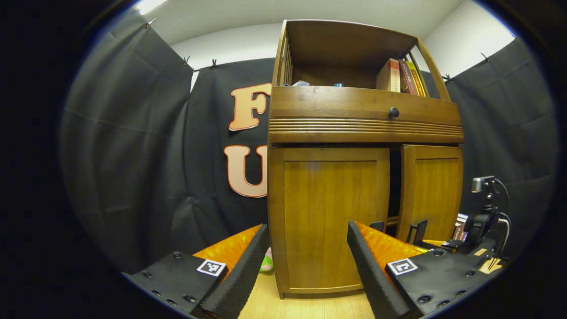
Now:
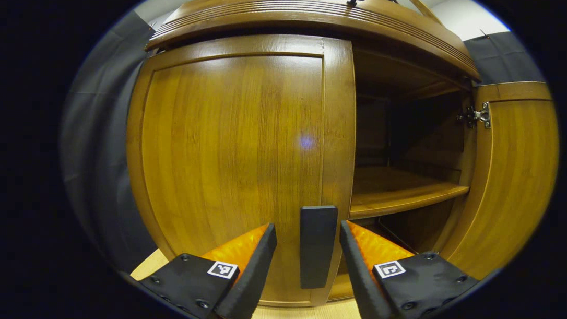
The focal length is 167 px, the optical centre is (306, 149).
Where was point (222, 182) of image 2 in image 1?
[335, 216]
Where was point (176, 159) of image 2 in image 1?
[311, 208]
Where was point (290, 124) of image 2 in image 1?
[365, 191]
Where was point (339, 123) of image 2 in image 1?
[383, 189]
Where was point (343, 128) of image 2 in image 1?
[384, 190]
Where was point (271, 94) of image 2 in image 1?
[358, 180]
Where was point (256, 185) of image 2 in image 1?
[350, 216]
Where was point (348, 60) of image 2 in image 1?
[387, 160]
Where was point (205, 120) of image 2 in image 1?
[329, 191]
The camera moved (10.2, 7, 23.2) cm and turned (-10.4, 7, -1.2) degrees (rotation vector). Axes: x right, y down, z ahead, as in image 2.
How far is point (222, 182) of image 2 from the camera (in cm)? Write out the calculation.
Same point in image 1: (335, 216)
Lens distortion: too large to triangulate
Depth ≈ 14.8 cm
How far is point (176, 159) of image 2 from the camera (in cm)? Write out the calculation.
Same point in image 1: (311, 208)
Lens distortion: too large to triangulate
Depth ≈ 13.8 cm
